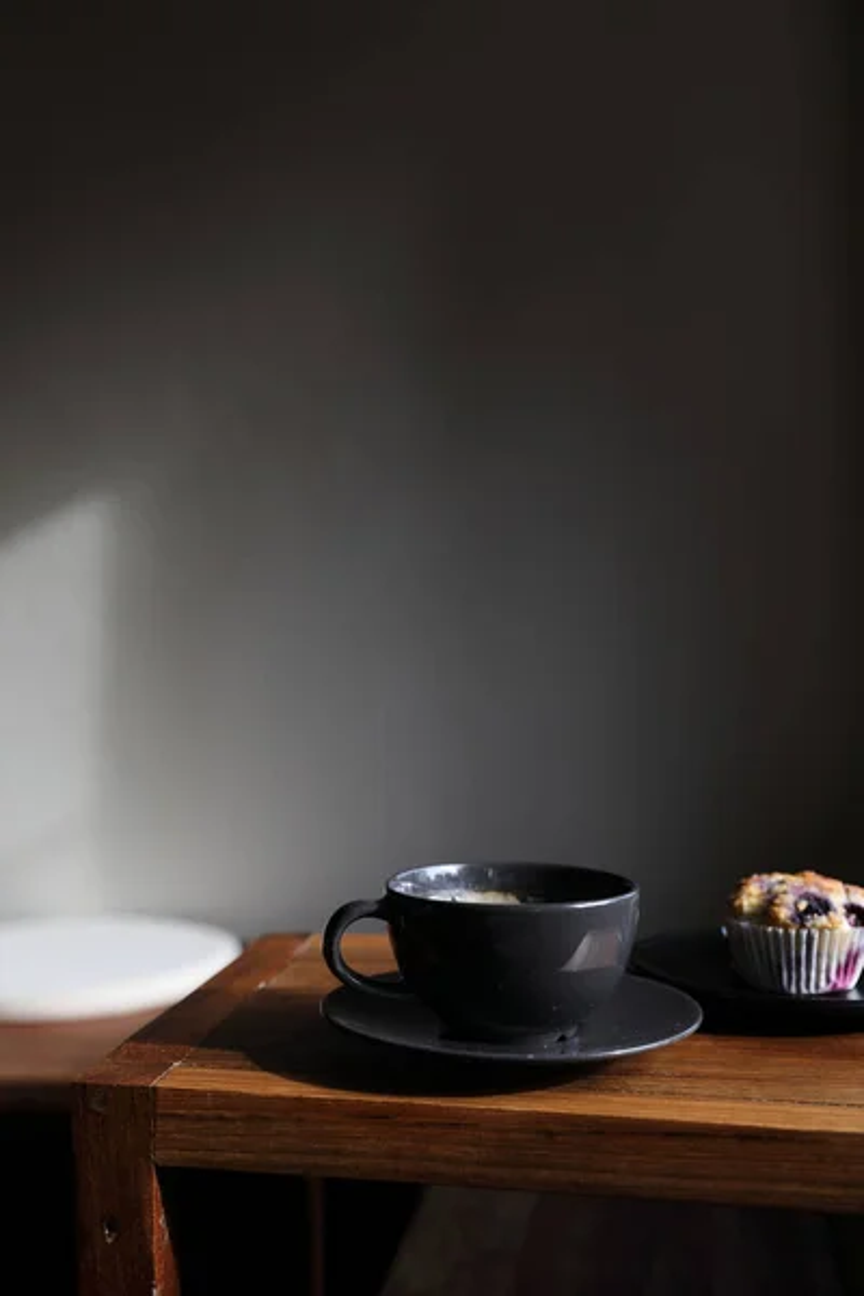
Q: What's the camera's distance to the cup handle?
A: 81.8 cm
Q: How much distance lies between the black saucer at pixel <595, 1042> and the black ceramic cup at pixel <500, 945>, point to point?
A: 6.0 cm
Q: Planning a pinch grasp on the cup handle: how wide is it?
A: 3.0 cm
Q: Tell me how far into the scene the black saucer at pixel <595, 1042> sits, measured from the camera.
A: 78.9 cm
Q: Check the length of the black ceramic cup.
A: 12.2 cm
